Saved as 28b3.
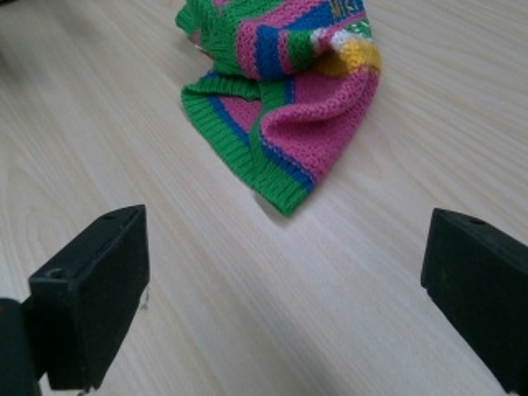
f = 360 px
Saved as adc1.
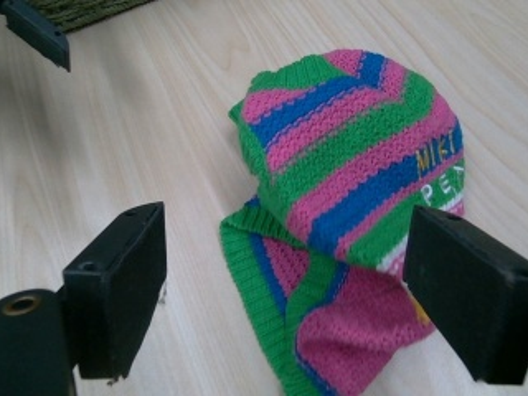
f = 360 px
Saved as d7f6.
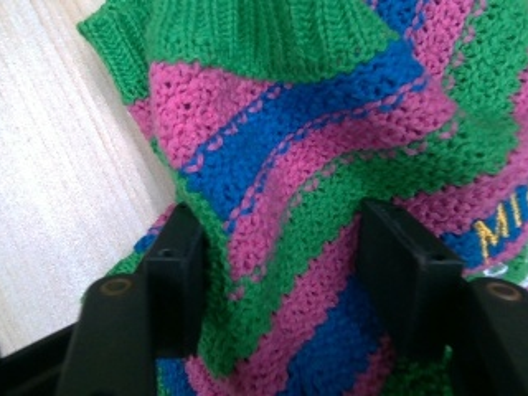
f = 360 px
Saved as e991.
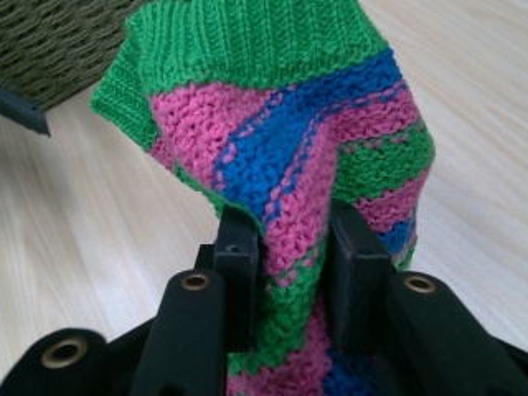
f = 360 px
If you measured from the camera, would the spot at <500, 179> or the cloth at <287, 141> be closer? cloth at <287, 141>
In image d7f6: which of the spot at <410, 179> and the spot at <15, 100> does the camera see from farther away spot at <15, 100>
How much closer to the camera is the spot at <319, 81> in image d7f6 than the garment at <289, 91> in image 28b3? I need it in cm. 14.5
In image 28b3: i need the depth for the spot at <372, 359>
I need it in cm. 15.2
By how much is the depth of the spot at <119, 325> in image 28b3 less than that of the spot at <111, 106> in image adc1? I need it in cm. 18.6
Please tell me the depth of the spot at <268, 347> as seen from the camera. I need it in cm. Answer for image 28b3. 15.6
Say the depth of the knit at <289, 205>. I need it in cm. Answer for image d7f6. 8.5
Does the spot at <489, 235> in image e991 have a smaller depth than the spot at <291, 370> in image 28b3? No
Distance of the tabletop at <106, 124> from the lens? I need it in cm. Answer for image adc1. 25.8
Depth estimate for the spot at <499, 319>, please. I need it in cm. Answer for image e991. 21.4
